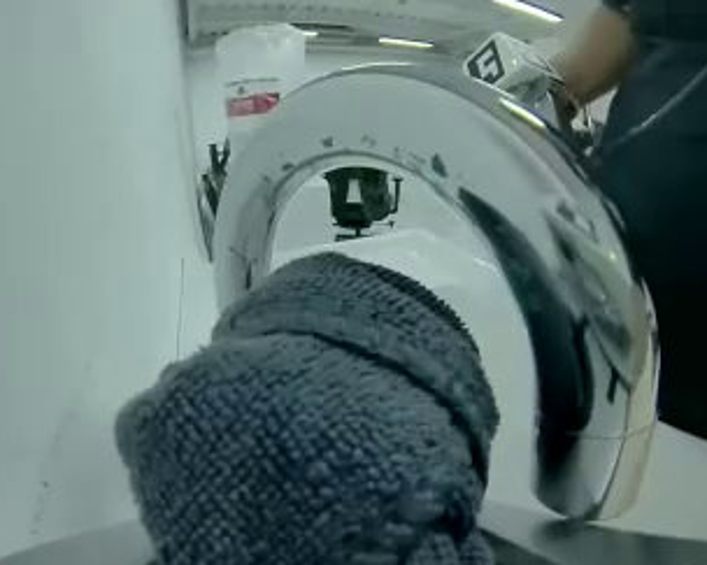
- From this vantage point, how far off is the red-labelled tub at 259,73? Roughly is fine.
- Approximately 0.92 meters.
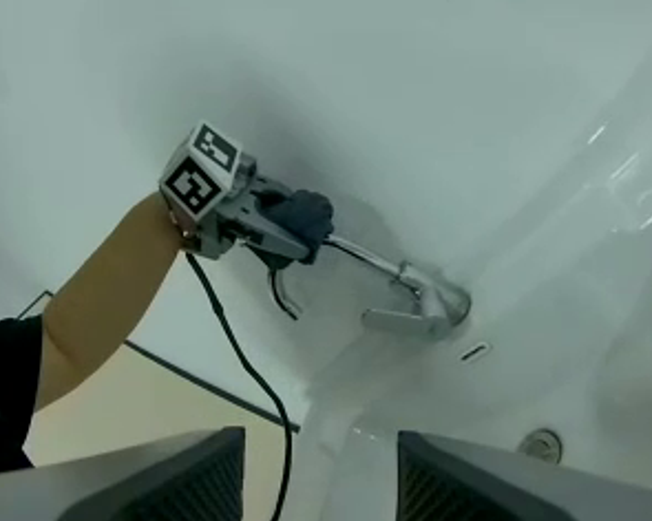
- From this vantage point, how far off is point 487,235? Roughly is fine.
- Approximately 0.42 meters.
